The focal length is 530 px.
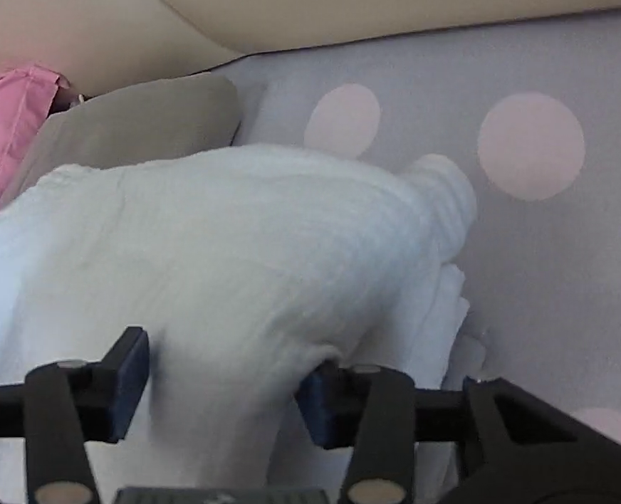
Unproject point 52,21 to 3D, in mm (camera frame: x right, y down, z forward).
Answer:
(-287, -262, 513)

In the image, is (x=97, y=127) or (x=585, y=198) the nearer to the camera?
(x=585, y=198)

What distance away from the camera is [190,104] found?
0.48m

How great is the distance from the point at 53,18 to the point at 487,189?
0.49m

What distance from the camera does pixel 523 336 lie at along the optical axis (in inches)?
10.75

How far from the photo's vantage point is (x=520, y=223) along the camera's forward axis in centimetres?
30.2

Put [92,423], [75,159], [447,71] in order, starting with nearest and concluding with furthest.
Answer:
[92,423] → [447,71] → [75,159]

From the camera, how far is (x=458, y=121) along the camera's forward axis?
358mm

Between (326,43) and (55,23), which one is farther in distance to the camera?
(55,23)

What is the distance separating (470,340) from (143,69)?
1.578 ft

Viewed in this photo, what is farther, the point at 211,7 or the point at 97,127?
the point at 97,127

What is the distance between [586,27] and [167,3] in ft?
1.19

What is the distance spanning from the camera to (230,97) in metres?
0.49

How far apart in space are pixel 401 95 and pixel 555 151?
0.14 metres

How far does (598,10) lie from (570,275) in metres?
0.20

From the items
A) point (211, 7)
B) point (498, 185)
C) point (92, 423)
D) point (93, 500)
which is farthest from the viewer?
point (211, 7)

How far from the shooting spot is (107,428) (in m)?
0.09

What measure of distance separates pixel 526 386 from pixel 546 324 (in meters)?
0.04

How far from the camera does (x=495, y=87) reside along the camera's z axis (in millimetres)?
352

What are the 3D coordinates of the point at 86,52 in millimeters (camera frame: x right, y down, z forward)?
(-261, -238, 562)

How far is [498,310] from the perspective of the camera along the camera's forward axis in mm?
288

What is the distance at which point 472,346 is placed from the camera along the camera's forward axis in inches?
10.84

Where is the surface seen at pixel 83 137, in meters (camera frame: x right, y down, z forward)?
(-0.238, -0.121, 0.518)
